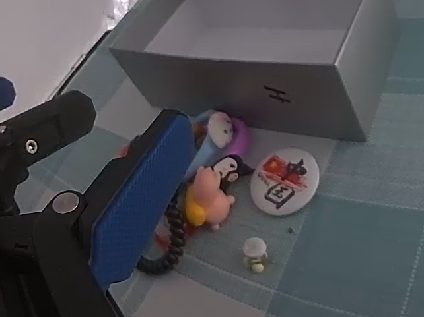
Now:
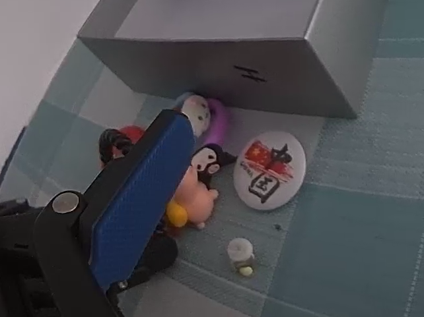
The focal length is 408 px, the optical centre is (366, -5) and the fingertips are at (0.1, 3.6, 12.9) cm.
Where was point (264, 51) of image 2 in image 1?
[295, 73]
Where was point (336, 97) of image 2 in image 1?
[352, 120]
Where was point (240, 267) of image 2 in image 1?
[253, 263]
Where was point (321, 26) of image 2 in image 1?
[347, 56]
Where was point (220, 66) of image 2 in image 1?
[249, 86]
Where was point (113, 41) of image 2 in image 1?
[143, 54]
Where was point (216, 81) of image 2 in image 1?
[242, 101]
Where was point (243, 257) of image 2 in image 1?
[257, 254]
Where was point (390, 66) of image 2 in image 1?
[396, 100]
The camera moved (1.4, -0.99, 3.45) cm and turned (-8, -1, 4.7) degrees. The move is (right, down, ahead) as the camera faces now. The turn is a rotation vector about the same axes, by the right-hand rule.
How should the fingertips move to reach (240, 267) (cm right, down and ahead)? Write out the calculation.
Match in image 1: (253, 263)
Lens distortion: significant, but it mostly cancels in the depth
Corrected for the turn = (253, 263) rotated by (8, 1, -4.7) degrees = (287, 194)
Parallax in y = 194 − 267 = -73 px
Pixels from centre = 194 − (-5) = 199 px
Depth = (focal length × move down − pixels from centre × move ahead) ÷ parallax = (408 × (-0.99) − 199 × 3.45) ÷ (-73) = (-403.92 − 686.55) ÷ (-73) = -1090.47 ÷ (-73) = 14.9 cm
Right of the camera ≈ -5.7 cm
Down from the camera ≈ 12.4 cm
From the fingertips = (right, down, depth) − fingertips = (-5.7, 12.4, 14.9) − (0.1, 3.6, 12.9) = (-5.8, 8.8, 2.0) cm
If I closed now, would that point be between the fingertips? no
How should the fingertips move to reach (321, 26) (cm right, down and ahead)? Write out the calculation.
Match in image 1: (347, 56)
Lens distortion: small
Corrected for the turn = (347, 56) rotated by (8, 1, -4.7) degrees = (357, 0)
Parallax in x = 357 − 321 = 36 px
Pixels from centre = 357 − 366 = -9 px
Depth = (focal length × move right − pixels from centre × move ahead) ÷ parallax = (408 × 1.4 − (-9) × 3.45) ÷ 36 = (571.2 − (-31.05)) ÷ 36 = 602.25 ÷ 36 = 16.7 cm
Right of the camera = (x − centre x) × depth ÷ focal length = (321 − 366) × 16.7 ÷ 408 = -1.8 cm
Down from the camera = (y − centre y) × depth ÷ focal length = (26 − (-5)) × 16.7 ÷ 408 = 1.3 cm
From the fingertips = (right, down, depth) − fingertips = (-1.8, 1.3, 16.7) − (0.1, 3.6, 12.9) = (-1.9, -2.3, 3.8) cm
If I closed now, would that point be between the fingertips? no
